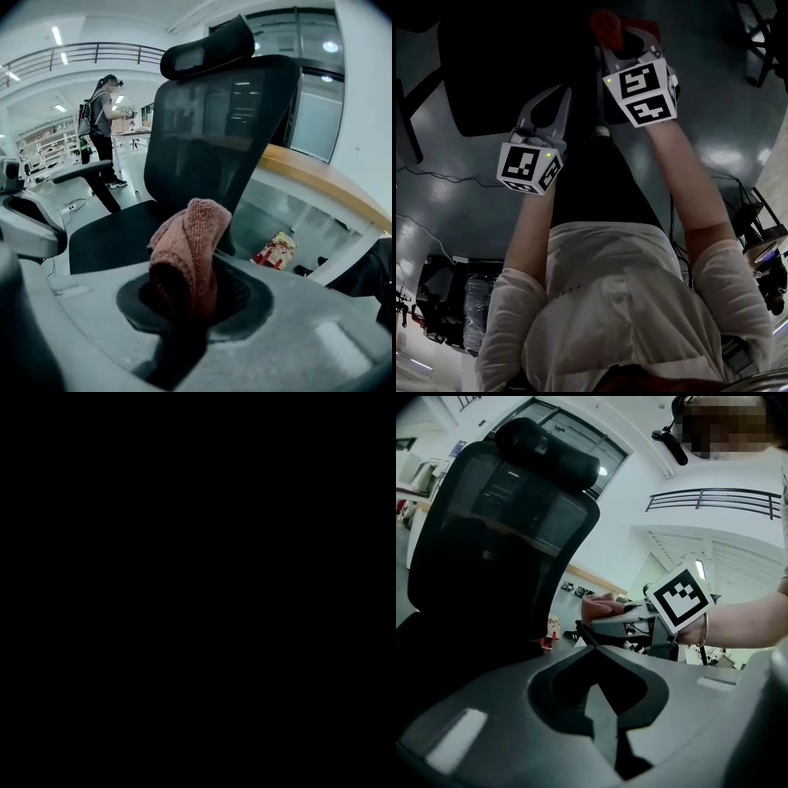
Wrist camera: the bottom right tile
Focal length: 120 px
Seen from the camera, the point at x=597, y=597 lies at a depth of 22.8 cm.
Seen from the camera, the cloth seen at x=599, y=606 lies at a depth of 20.3 cm.
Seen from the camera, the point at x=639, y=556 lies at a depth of 348.7 cm.
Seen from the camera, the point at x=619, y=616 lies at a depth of 18.6 cm.
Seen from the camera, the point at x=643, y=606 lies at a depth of 17.3 cm.
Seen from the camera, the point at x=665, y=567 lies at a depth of 435.1 cm.
